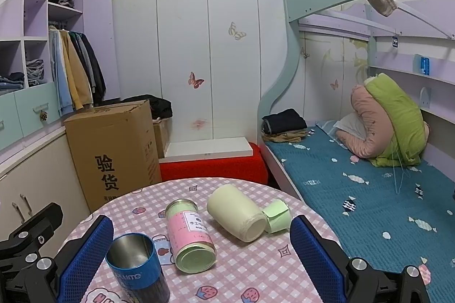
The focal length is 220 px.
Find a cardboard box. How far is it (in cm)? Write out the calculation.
Position in the image: (161, 127)
Opposite edges: (161, 119), (161, 158)
Size in the image = 158 - 119 = 39 px
Physical size ≈ 27.7 cm
Distance from the camera = focal length × physical size / size in the image = 220 × 27.7 / 39 = 156.3 cm
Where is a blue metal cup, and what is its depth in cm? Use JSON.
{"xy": [131, 258], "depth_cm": 26.0}
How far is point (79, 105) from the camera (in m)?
1.20
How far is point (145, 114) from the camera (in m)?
1.25
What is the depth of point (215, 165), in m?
1.53
